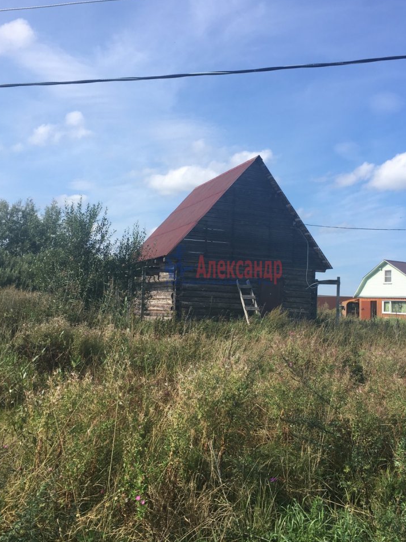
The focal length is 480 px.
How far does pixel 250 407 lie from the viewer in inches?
193

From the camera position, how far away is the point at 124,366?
5426mm

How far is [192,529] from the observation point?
3445 mm

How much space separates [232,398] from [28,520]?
6.50 ft

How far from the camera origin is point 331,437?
447 cm

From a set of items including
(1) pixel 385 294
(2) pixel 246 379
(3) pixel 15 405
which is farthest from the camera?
(1) pixel 385 294

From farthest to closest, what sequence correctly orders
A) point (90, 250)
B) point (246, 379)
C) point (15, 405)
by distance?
point (90, 250) → point (15, 405) → point (246, 379)

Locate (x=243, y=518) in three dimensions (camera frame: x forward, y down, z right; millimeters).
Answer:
(3540, 1832, 306)

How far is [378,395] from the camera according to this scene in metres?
5.42

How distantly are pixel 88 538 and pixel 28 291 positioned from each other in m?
12.2

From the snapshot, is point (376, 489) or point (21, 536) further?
point (376, 489)

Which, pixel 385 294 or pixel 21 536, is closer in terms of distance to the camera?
pixel 21 536

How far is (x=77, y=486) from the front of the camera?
3654 mm

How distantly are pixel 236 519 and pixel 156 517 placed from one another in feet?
1.89

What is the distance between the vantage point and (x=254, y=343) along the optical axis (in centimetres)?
873

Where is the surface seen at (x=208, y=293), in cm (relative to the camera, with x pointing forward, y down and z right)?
(1761, 84, 20)

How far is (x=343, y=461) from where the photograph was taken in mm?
4437

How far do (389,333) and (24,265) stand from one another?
17.8 meters

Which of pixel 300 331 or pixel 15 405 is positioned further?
pixel 300 331

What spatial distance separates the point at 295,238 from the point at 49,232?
23234 millimetres

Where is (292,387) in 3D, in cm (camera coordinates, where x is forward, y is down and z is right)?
(534, 131, 101)

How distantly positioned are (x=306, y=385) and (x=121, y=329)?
472 centimetres

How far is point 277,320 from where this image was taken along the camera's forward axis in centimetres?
1266
